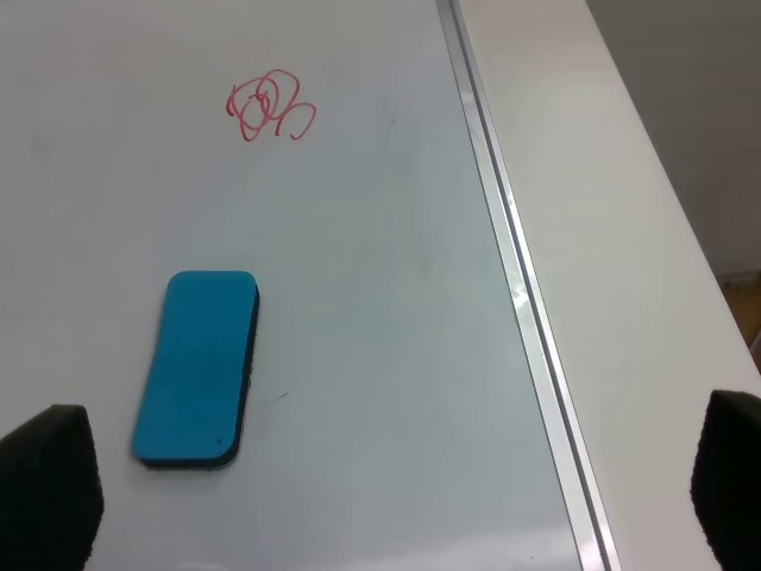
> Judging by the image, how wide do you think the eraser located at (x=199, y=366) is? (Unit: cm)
~5.7 cm
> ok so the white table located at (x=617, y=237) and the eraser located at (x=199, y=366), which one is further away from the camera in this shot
the white table
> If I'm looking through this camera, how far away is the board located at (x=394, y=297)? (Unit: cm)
~45.3 cm
